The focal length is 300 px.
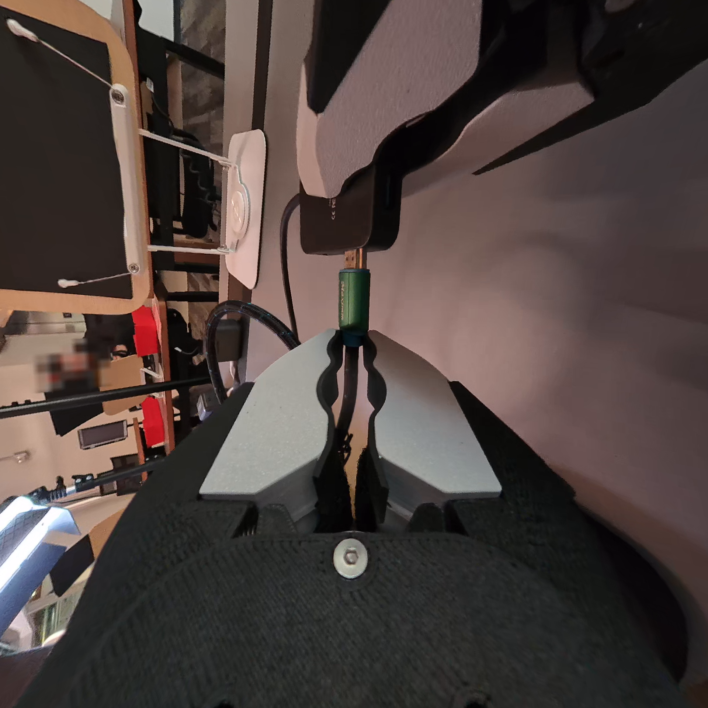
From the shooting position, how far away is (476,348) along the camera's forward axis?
0.661 ft

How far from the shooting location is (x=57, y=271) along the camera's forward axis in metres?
0.388

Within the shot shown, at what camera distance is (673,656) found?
12.9 centimetres

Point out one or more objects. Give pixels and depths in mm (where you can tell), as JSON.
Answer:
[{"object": "grey table", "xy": [536, 306], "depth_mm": 170}, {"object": "braided black cable", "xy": [214, 356]}, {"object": "black switch", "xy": [346, 218], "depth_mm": 116}, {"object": "green HDMI plug", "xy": [354, 298], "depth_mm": 123}, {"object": "black board", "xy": [57, 172], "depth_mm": 347}]

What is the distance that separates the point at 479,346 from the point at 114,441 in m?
3.355

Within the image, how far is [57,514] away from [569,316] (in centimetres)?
101.8

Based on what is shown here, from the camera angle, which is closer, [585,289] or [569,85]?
[569,85]

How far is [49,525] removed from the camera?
2.321 feet

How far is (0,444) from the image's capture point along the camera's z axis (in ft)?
12.625

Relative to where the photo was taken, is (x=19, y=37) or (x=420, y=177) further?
(x=19, y=37)

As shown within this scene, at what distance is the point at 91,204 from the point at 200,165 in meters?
1.395

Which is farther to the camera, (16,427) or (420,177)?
(16,427)

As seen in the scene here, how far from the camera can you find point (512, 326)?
0.181 m

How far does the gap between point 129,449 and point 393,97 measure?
6.052m

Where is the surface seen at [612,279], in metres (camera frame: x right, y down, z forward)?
(0.124, -0.036, 0.143)

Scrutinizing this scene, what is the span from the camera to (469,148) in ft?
0.316

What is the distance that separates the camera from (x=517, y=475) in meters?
0.066

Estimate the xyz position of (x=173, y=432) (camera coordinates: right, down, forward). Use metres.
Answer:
(-1.150, 0.498, 1.889)
